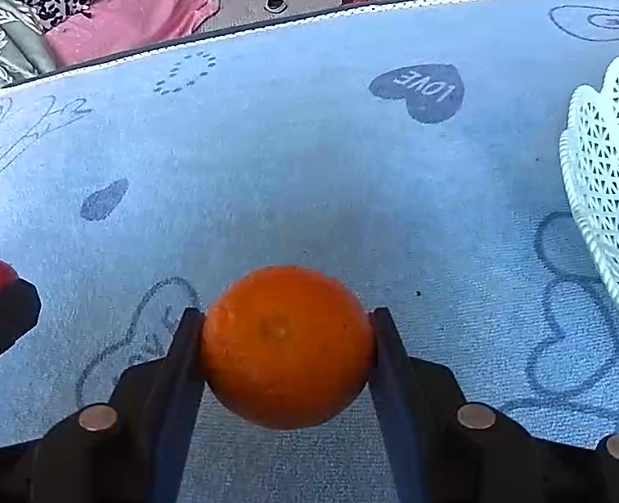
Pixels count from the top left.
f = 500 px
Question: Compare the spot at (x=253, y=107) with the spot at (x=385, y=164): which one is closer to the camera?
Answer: the spot at (x=385, y=164)

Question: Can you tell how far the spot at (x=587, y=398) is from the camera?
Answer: ~16.0 cm

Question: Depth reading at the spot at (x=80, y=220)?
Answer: ~29.0 cm

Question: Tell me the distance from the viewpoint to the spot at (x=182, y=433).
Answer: ~9.2 cm

